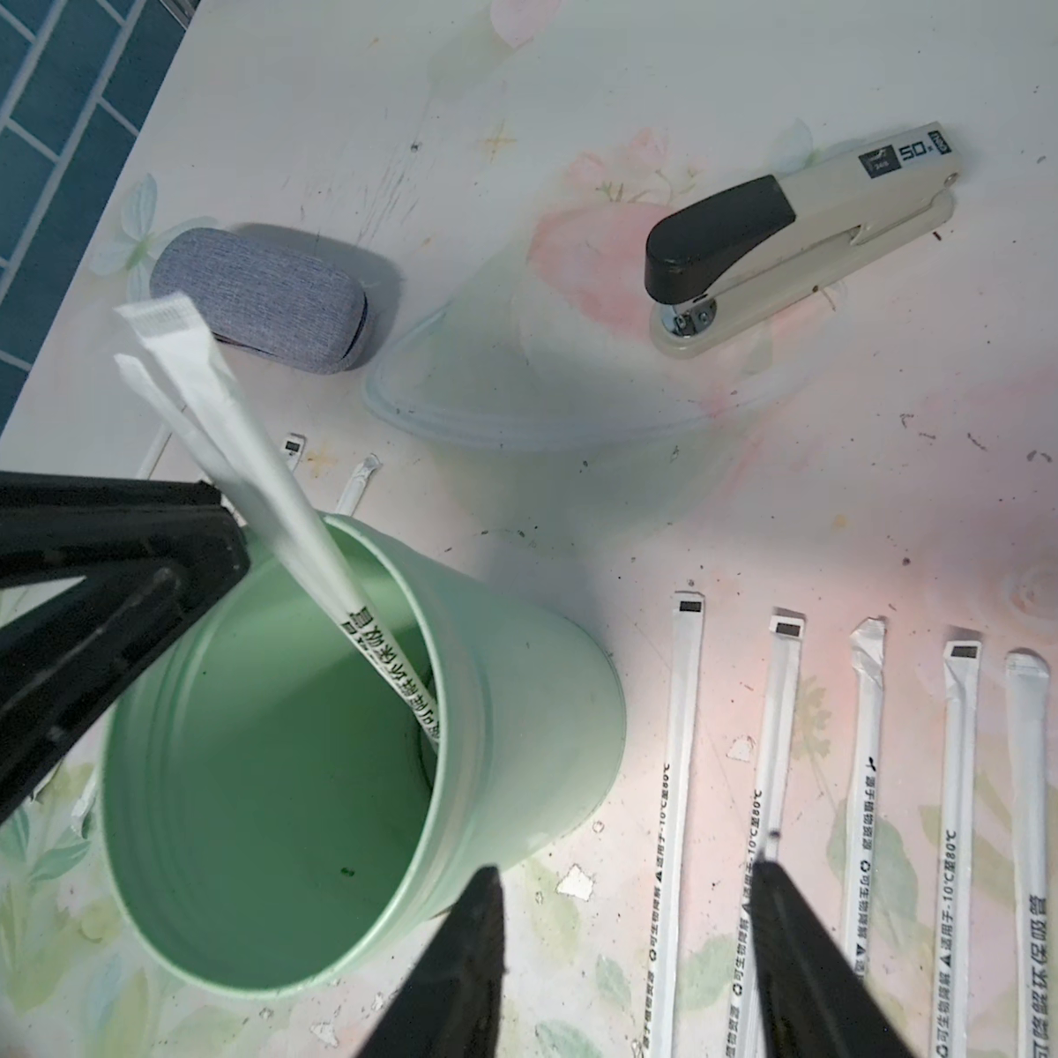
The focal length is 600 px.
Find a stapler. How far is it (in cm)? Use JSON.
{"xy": [776, 236], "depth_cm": 26.5}
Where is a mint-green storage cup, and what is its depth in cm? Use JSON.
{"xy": [253, 780], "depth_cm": 19.5}
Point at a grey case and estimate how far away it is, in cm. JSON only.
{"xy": [277, 302], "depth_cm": 35.1}
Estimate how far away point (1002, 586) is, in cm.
25.4
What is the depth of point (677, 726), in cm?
27.4
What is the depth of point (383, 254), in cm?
38.6
